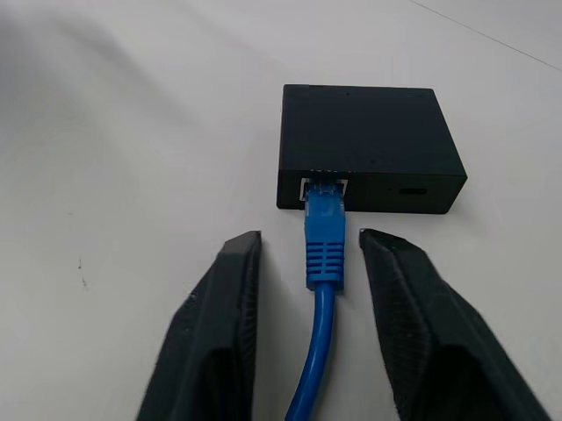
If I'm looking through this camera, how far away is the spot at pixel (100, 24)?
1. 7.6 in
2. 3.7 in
1.

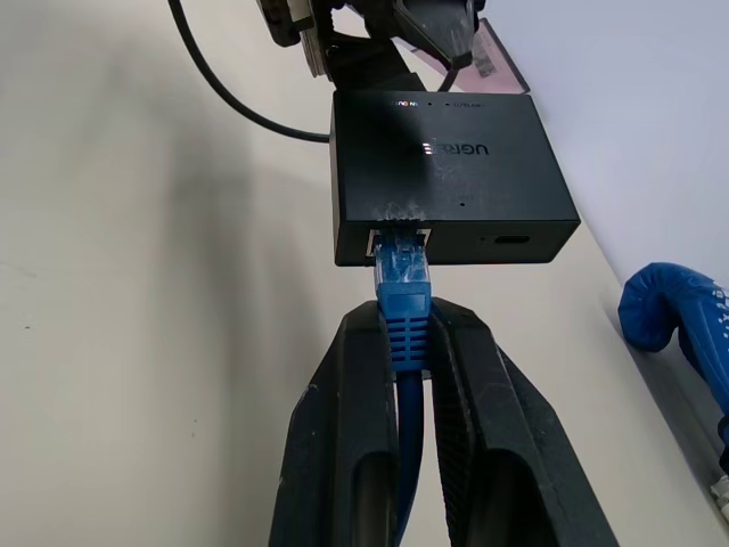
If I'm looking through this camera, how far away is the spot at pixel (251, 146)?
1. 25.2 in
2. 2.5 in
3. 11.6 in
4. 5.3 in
3.

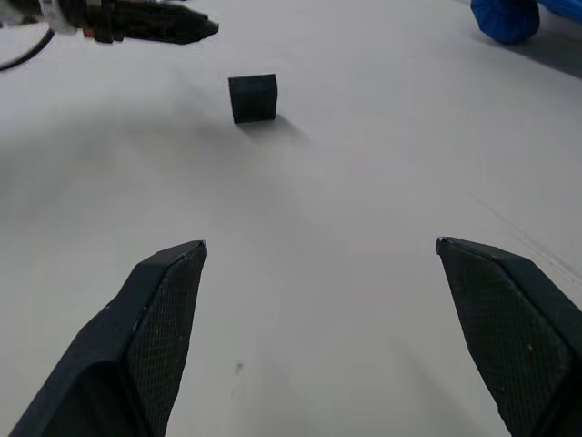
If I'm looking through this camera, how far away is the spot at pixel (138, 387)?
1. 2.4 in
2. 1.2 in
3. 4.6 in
1.

